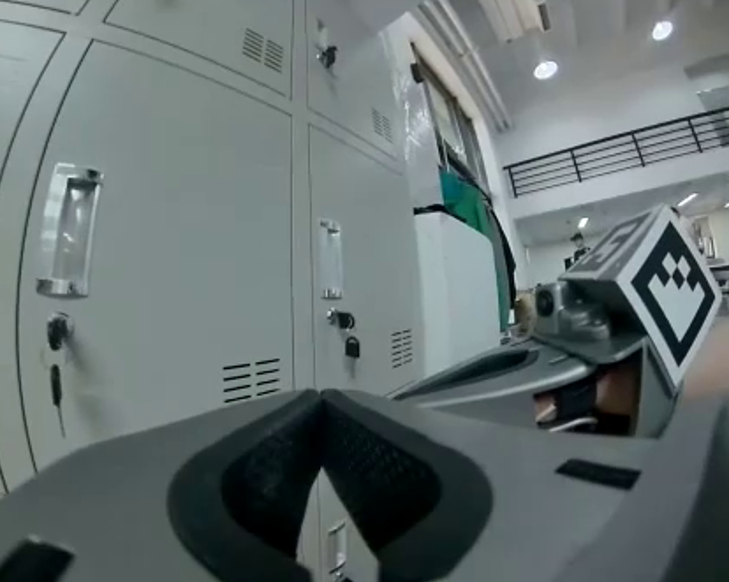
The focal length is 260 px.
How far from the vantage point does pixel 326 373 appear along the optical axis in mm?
338

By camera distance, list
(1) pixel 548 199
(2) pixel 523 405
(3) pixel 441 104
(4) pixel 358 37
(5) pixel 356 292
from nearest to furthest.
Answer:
(2) pixel 523 405, (5) pixel 356 292, (4) pixel 358 37, (3) pixel 441 104, (1) pixel 548 199

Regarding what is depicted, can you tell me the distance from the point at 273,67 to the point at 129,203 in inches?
11.28

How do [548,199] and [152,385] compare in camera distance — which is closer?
[152,385]

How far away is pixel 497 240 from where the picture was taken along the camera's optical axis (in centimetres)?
147.1

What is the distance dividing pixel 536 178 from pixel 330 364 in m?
6.67

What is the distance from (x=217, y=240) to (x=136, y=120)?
0.14 meters

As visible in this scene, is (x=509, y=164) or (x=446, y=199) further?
(x=509, y=164)

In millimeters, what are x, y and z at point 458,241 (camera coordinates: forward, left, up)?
(612, -223, 111)

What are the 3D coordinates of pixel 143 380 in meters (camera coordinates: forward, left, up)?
(0.173, 0.179, -0.082)

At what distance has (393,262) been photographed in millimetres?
480

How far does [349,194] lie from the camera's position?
1.295 feet

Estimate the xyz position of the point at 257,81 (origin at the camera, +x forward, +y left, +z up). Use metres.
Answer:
(0.264, 0.132, 0.274)

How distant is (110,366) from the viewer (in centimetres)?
15.2

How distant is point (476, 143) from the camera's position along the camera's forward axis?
16.437 feet

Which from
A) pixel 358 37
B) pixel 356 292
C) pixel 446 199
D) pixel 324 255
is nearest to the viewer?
pixel 324 255

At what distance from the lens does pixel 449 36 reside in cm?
296.7

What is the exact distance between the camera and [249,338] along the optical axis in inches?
10.06

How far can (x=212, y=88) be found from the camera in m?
0.21

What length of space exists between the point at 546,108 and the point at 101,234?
7.43m

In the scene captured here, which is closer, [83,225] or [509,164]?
[83,225]

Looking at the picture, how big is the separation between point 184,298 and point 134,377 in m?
0.08

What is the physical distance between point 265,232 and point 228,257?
0.177 feet
